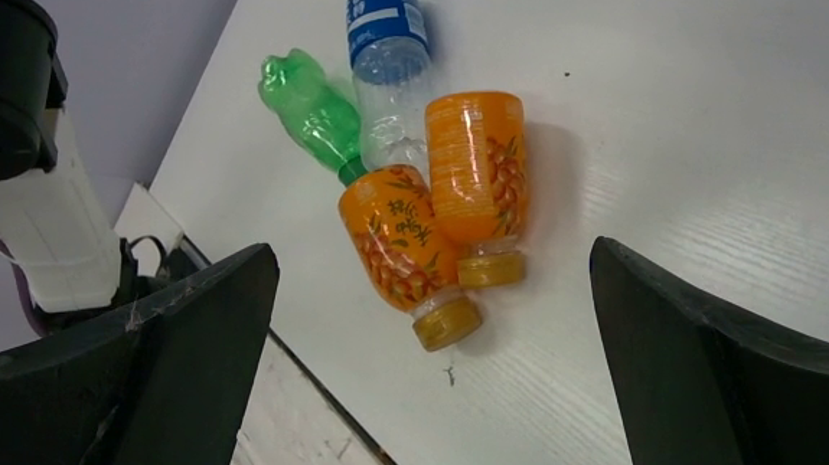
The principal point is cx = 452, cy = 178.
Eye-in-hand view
**Assuming camera axes x right, y down, z forward, what's the position vector of the green bottle with respect to the gripper fingertips, in cm?**
(-10.4, -6.8, 32.5)

**vector from the fingertips to the blue label, camera axes (x right, y down, z forward), in cm?**
(-4.8, -15.2, 29.8)

